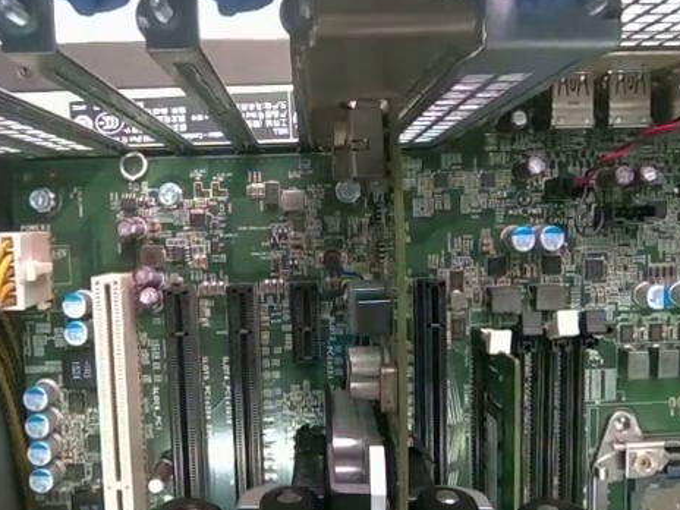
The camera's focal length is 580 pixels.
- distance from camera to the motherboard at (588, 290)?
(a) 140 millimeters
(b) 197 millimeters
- (b) 197 millimeters
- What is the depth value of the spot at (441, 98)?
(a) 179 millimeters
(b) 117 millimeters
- (b) 117 millimeters
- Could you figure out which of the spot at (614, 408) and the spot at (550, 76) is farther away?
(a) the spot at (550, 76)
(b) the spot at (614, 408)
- (b) the spot at (614, 408)
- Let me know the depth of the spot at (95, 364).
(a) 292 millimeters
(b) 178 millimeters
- (b) 178 millimeters
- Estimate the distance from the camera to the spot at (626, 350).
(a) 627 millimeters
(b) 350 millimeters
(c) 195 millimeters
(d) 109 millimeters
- (c) 195 millimeters
